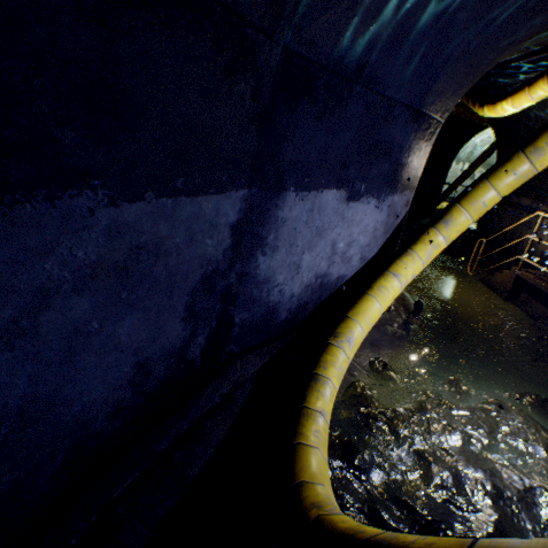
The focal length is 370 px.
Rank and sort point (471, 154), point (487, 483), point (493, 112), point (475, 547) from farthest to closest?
point (471, 154)
point (493, 112)
point (487, 483)
point (475, 547)

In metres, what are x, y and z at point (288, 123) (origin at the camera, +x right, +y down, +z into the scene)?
(0.13, -1.16, 2.99)

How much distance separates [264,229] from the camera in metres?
3.26

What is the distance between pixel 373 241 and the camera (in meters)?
4.80

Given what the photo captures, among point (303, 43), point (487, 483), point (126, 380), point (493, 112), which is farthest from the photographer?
point (493, 112)

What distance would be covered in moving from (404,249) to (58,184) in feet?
13.4

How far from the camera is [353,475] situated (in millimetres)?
2894

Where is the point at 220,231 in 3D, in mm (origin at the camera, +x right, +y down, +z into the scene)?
(-376, -294, 2747)

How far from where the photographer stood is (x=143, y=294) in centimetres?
222

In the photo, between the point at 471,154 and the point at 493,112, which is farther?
the point at 471,154

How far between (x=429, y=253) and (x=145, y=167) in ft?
12.6

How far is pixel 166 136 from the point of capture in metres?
2.02

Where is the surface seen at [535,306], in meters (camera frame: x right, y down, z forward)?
(5.50, 0.67, 7.18)

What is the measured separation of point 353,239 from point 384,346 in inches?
64.6

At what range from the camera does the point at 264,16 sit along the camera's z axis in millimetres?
2318

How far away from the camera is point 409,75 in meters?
3.77

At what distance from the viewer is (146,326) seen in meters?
2.32

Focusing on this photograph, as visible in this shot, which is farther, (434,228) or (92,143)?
(434,228)

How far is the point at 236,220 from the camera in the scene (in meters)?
2.90

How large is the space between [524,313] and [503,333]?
3.54 ft

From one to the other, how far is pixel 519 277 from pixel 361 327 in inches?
220

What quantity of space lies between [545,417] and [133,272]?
4818mm
